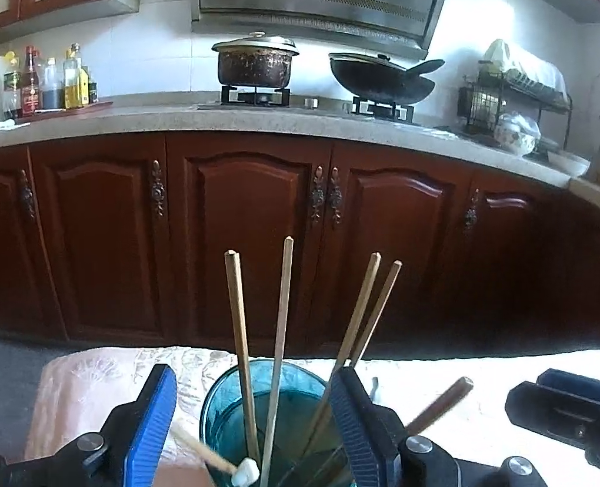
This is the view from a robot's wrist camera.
Comparing the surface at x=185, y=421 with the surface at x=333, y=106, the nearer to the camera is the surface at x=185, y=421.
The surface at x=109, y=56 is more remote from the camera than the surface at x=49, y=309 by 7.7 inches.
The surface at x=109, y=56 lies at a distance from the surface at x=49, y=309 of about 38.9 inches.
In the comparison between the surface at x=159, y=393 and the surface at x=43, y=483, the closer to the camera is the surface at x=43, y=483.
The distance from the camera to the surface at x=192, y=292 comes out to 38.7 inches.
In the real scene, the surface at x=159, y=393 and the surface at x=333, y=106 are separated by 43.9 inches, point to point.
The surface at x=192, y=292 and the surface at x=43, y=483 are 38.0 inches apart.
